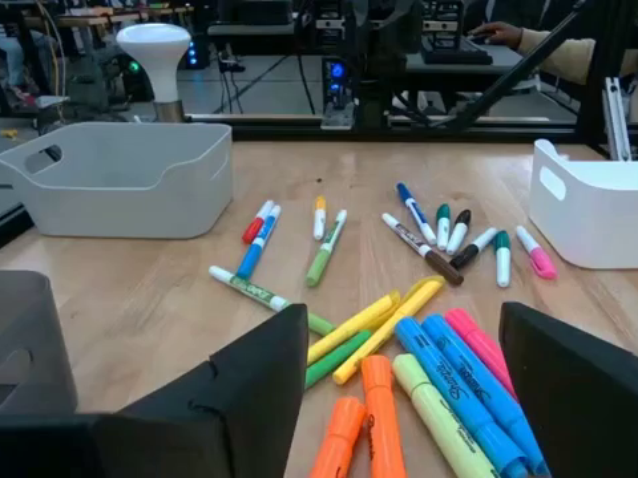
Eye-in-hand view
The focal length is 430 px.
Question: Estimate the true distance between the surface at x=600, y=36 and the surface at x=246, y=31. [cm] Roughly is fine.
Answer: The segment joining the surface at x=600, y=36 and the surface at x=246, y=31 has a length of 78 cm.

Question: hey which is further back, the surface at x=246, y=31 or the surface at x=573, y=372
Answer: When the surface at x=246, y=31 and the surface at x=573, y=372 are compared by camera distance, the farther is the surface at x=246, y=31.

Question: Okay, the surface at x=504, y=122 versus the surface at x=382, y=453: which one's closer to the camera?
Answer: Between the surface at x=382, y=453 and the surface at x=504, y=122, the nearer to the camera turns out to be the surface at x=382, y=453.

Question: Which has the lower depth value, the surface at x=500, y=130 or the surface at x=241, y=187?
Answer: In this photo, of the surface at x=500, y=130 and the surface at x=241, y=187, the one closer to the camera is the surface at x=241, y=187.

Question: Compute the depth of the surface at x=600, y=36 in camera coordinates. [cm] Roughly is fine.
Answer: The depth of the surface at x=600, y=36 is 61 cm.

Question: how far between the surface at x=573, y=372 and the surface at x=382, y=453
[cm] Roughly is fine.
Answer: distance from the surface at x=573, y=372 to the surface at x=382, y=453 is roughly 17 cm

